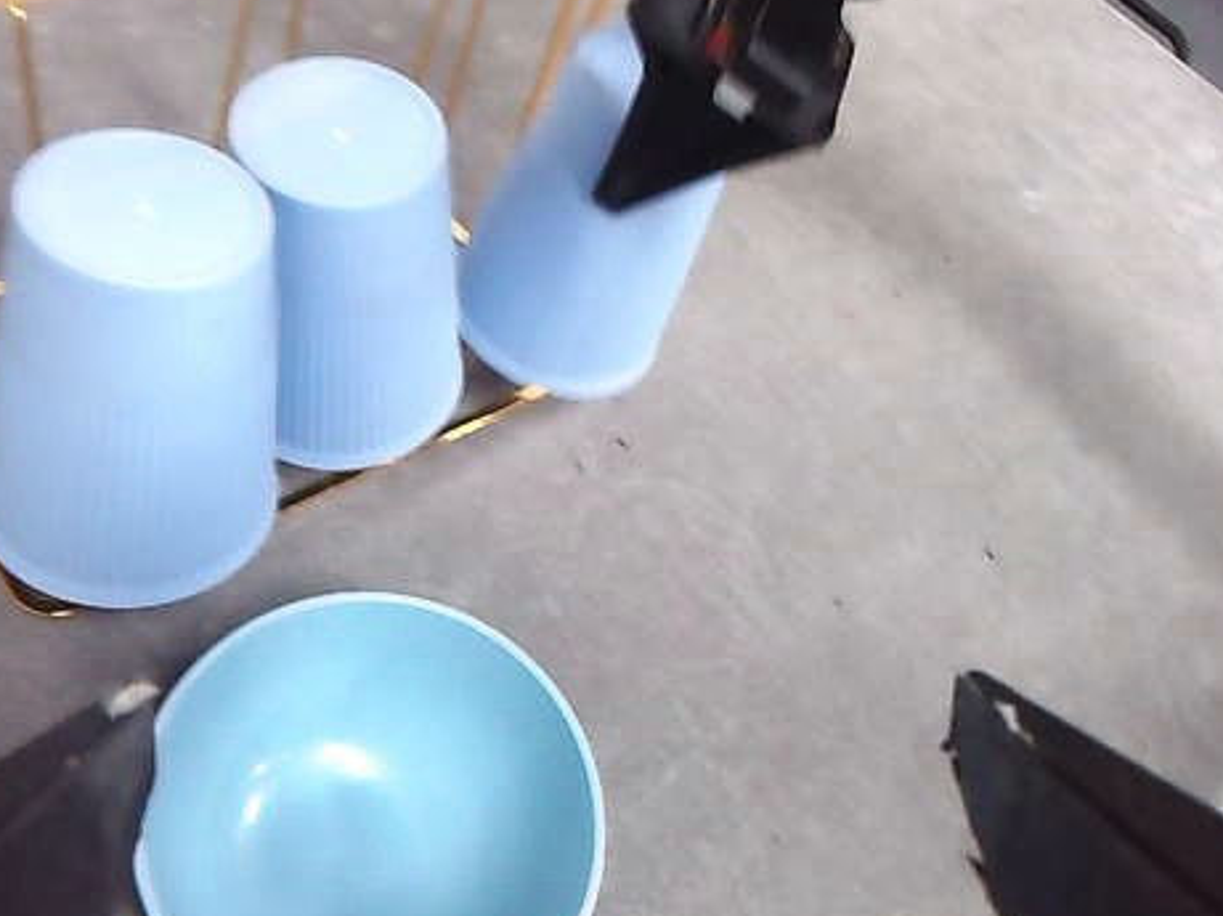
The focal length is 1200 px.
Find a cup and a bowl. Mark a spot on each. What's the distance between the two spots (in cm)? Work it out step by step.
Cup: pixel (126, 458), depth ≈ 29.6 cm
Bowl: pixel (372, 848), depth ≈ 34.7 cm
Offset in the image plane ≈ 12.5 cm
Depth offset = 34.7 - 29.6 = 5.1 cm
Distance = √(offset in the image plane² + depth offset²) = √(12.5² + 5.1²) = 13.5 cm
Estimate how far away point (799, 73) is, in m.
0.318
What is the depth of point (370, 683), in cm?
35.6
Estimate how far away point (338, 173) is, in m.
0.312
